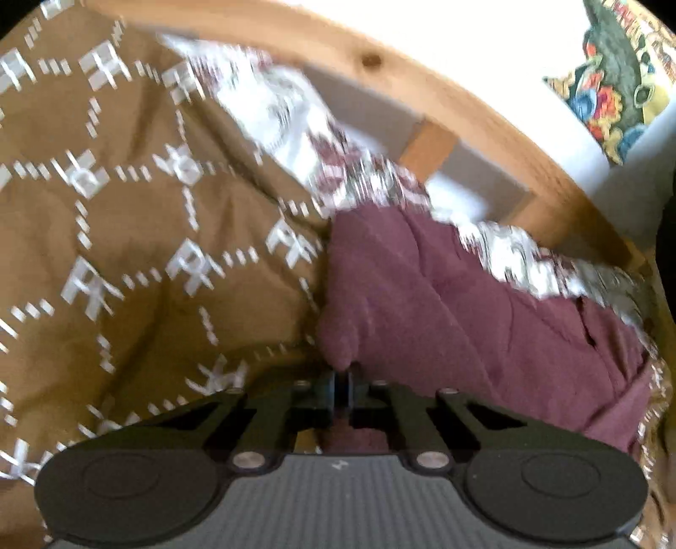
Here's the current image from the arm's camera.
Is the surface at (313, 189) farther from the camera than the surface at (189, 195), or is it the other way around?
surface at (313, 189)
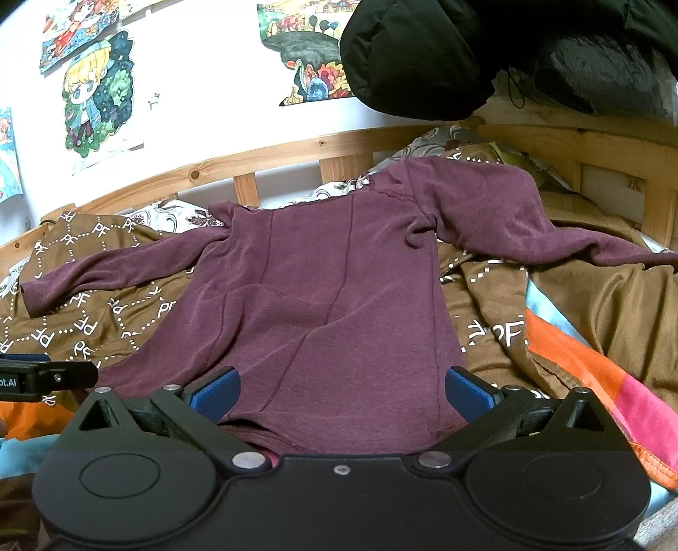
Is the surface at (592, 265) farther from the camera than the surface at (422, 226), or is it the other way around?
surface at (422, 226)
